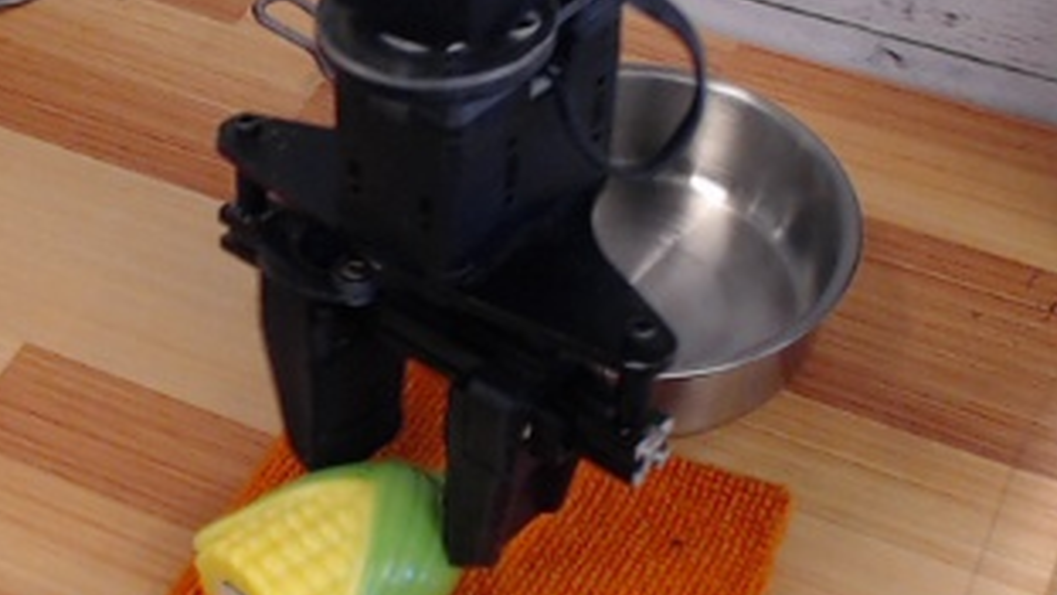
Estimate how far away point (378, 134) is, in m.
0.348
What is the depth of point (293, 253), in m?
0.386
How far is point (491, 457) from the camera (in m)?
0.362
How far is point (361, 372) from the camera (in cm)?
40.7
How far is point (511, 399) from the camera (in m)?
0.354
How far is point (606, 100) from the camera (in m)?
0.366
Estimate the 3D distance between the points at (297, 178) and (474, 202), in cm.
4.5
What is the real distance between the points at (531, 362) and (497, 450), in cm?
1.7
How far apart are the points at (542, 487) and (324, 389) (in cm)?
4.6
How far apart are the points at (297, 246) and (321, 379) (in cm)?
2.7
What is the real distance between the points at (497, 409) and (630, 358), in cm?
2.7
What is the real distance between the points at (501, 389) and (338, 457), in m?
0.067
